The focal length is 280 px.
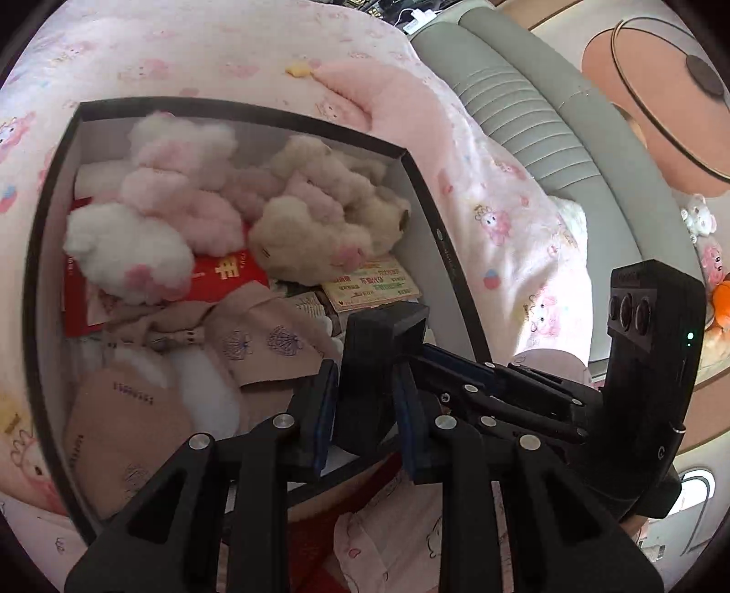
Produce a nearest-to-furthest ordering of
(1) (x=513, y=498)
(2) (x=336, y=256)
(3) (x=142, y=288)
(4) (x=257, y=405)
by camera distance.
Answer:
(1) (x=513, y=498), (3) (x=142, y=288), (4) (x=257, y=405), (2) (x=336, y=256)

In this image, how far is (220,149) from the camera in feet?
0.44

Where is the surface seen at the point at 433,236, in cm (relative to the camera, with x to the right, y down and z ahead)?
(6.5, -5.7, 25.2)

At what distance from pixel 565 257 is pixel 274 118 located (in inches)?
18.94

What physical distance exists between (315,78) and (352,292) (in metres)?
0.45

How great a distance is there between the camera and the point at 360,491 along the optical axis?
214mm

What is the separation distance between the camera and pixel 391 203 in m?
0.23

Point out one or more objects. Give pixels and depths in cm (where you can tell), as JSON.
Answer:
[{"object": "grey padded headboard", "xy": [562, 127], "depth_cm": 57.4}, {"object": "box", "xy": [43, 256]}]

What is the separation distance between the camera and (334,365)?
116 mm

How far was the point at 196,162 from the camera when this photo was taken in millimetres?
114

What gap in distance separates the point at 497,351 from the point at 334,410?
30.9 centimetres

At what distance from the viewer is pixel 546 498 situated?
4.4cm

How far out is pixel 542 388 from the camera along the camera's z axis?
130 millimetres

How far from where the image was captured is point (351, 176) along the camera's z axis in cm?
18.8

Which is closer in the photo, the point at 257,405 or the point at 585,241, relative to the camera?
the point at 257,405

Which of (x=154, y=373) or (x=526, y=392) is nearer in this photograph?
(x=154, y=373)

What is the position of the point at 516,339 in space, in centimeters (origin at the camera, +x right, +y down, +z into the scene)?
(21.4, 5.9, 34.8)

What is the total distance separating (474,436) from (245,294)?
0.420 ft
